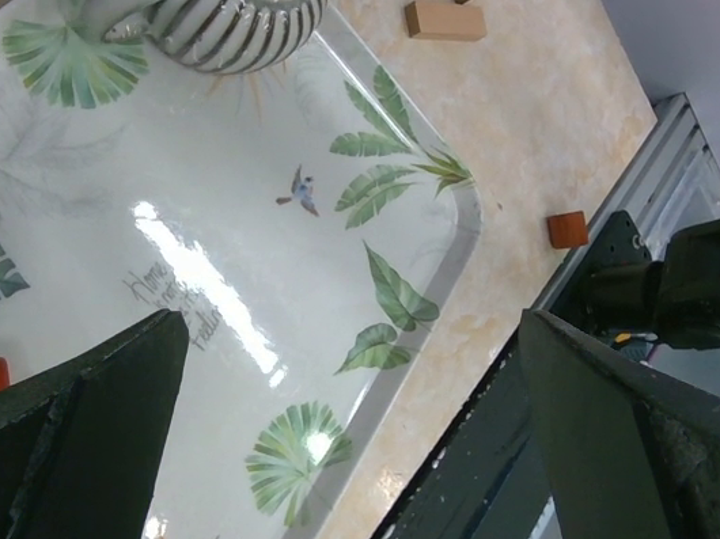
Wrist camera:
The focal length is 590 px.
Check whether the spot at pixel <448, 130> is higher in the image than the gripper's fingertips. yes
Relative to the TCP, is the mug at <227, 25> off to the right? no
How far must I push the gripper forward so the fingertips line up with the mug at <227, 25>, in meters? 0.188 m
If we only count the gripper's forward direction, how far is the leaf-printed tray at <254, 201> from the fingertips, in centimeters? 16.9 cm
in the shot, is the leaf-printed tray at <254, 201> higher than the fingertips yes
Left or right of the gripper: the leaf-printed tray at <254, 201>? left
